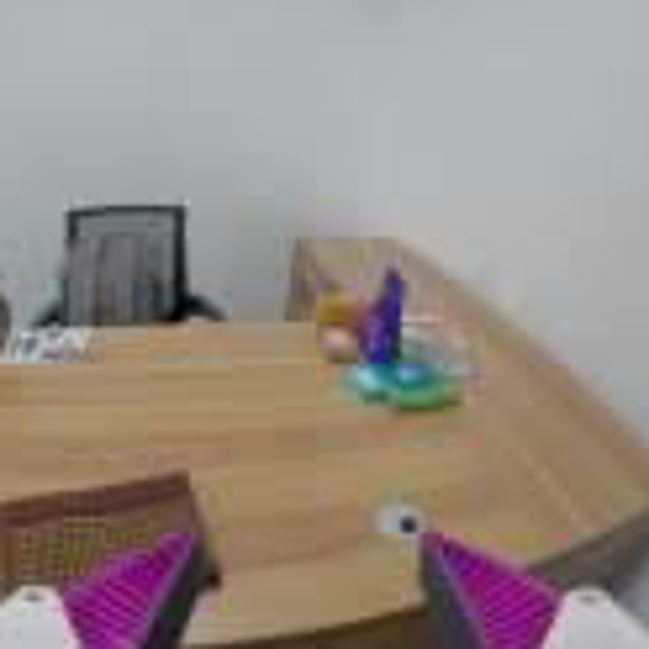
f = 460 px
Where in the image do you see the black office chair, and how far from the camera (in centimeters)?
x=123, y=266, 128 cm
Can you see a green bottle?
No.
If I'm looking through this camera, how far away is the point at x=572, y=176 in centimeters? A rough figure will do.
108 cm.
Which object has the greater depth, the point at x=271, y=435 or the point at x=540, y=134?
The point at x=540, y=134.
